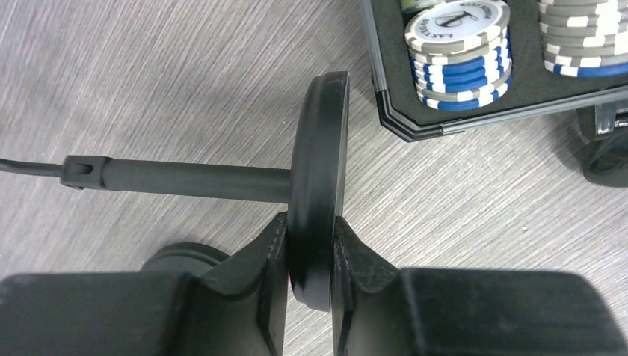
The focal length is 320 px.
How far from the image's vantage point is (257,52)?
20.4 centimetres

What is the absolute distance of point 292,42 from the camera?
7.78 inches

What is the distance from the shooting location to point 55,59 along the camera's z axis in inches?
9.16

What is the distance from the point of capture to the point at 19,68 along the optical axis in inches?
9.49

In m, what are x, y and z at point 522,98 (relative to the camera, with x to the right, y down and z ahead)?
(0.090, -0.034, 0.138)

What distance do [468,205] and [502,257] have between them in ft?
0.15

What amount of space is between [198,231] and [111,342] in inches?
9.53

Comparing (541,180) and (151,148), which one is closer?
(541,180)

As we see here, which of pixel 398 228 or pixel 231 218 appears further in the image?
pixel 231 218

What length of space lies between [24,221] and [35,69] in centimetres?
14.5

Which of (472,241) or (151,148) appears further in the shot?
(151,148)

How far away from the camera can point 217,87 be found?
216mm

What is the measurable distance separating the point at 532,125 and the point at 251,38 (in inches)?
6.96

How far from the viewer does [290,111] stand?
0.21m

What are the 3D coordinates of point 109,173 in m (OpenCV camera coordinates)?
(-0.101, -0.002, 0.159)

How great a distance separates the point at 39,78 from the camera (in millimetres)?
240

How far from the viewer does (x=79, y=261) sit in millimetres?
296

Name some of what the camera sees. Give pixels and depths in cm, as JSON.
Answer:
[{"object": "phone stand", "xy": [321, 147], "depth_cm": 11.5}]
